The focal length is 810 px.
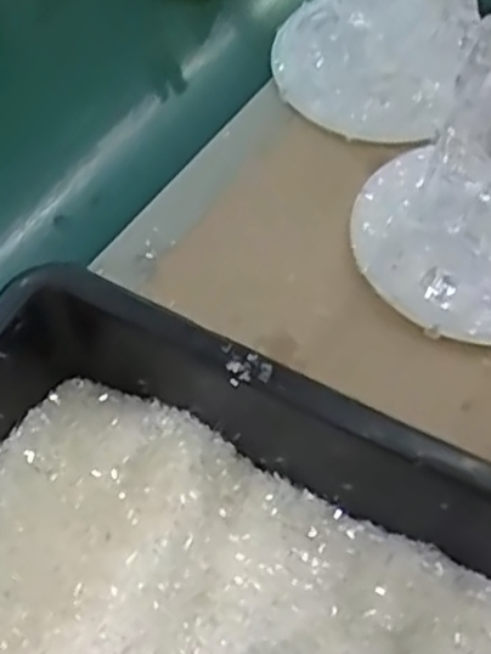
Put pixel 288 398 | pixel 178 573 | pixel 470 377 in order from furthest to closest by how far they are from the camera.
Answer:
pixel 470 377, pixel 178 573, pixel 288 398

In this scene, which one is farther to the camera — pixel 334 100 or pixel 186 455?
pixel 334 100

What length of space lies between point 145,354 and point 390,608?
135mm

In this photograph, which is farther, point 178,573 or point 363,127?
point 363,127

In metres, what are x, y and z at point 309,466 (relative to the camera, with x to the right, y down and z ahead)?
(0.025, 0.056, 0.322)

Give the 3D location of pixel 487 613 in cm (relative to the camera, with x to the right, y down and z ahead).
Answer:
(8.9, 10.6, 30.1)

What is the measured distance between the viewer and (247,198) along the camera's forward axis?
0.454 meters

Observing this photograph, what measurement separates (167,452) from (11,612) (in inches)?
3.41

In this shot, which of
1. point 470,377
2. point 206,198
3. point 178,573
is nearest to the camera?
point 178,573

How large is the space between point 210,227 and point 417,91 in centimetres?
14.3

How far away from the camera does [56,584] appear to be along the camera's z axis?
1.011 ft

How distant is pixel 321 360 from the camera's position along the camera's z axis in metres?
0.410

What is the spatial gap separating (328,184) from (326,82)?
6.9 cm

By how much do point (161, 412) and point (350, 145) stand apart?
224mm

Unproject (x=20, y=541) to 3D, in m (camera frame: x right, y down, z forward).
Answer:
(-0.090, 0.085, 0.310)

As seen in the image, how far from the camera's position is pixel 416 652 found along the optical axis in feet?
1.024

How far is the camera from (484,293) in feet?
1.357

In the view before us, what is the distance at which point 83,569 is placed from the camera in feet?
1.023

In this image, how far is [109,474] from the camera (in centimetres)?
32.3

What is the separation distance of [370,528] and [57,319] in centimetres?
14.9

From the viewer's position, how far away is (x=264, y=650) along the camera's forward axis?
0.310 meters

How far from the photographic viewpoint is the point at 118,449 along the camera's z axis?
32.6 cm
